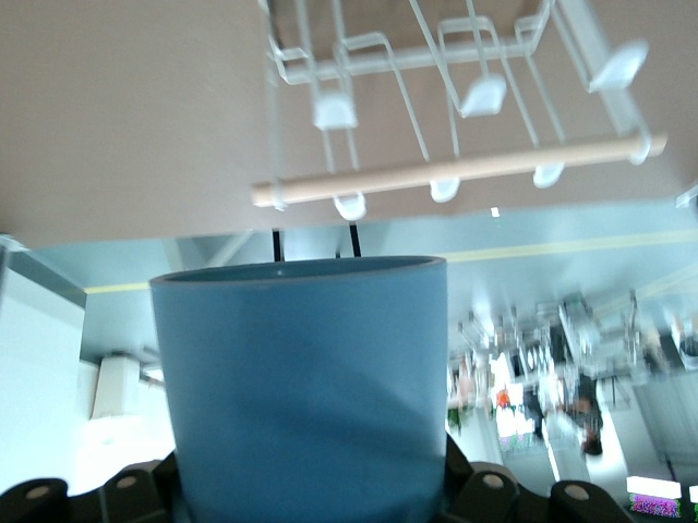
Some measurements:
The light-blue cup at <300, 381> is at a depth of 8.2 centimetres.
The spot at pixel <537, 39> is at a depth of 37.5 centimetres.
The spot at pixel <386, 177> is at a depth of 24.5 centimetres.
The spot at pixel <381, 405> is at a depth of 8.8 centimetres.
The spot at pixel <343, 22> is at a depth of 33.6 centimetres.
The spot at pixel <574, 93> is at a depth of 45.3 centimetres.
